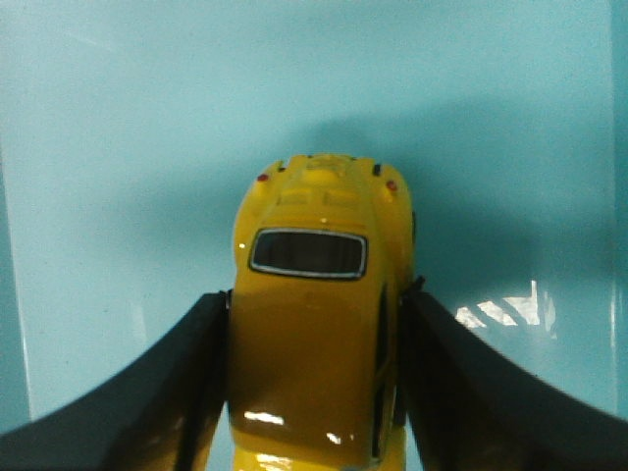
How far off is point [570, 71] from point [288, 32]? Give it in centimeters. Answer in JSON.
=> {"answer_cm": 9.3}
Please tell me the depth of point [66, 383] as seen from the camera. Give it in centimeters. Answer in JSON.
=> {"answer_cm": 19.3}
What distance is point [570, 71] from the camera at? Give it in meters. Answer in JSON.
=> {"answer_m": 0.153}
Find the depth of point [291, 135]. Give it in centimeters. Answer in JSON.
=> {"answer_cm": 17.0}
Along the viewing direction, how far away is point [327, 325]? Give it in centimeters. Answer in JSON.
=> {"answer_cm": 10.1}
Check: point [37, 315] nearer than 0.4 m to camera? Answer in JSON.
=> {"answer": true}
